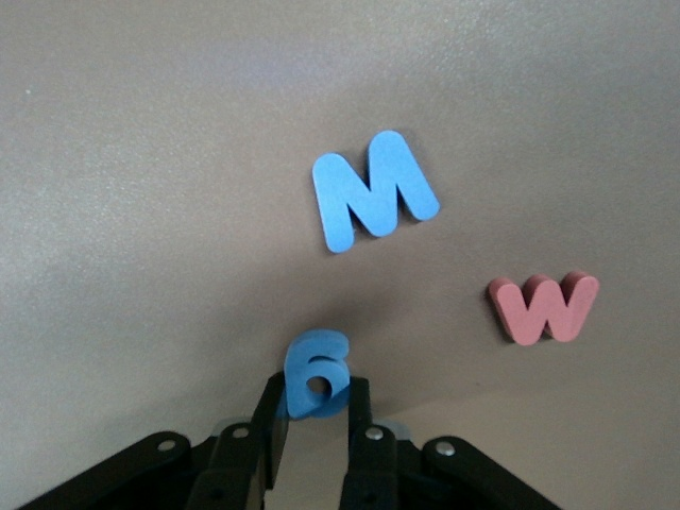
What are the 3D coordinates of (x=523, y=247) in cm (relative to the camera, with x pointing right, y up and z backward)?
(6.3, 0.4, -14.4)

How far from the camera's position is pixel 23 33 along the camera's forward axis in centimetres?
12.4

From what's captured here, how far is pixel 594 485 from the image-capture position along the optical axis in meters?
0.17

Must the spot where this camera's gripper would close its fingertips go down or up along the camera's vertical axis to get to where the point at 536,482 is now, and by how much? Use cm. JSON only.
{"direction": "down", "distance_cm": 3.0}

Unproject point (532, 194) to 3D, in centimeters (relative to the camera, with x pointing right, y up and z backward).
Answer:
(6.5, 2.2, -14.0)

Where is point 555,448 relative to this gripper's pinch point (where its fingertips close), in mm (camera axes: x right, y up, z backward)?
(96, -14, -1)

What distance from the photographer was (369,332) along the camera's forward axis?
15.1 centimetres

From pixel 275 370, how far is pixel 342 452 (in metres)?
0.04

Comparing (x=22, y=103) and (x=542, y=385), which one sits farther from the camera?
(x=542, y=385)

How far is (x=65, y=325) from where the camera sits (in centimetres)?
14.8

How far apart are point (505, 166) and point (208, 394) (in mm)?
135

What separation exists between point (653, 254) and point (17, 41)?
221 mm

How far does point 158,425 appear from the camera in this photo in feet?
0.52

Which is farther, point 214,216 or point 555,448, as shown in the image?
point 555,448

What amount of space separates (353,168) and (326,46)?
0.125ft

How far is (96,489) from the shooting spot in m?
0.09

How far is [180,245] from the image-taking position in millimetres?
141

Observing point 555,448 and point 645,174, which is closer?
point 645,174

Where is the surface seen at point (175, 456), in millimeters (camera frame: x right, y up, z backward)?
(-44, -51, -106)

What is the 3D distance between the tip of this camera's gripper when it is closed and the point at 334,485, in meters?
0.03

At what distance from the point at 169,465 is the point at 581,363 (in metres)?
0.15

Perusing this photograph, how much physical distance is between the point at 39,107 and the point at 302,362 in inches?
4.67

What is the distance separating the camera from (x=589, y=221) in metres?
0.14

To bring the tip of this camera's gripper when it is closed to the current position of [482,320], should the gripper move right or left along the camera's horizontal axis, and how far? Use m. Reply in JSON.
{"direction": "right", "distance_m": 0.062}

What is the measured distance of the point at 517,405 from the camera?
0.16 metres
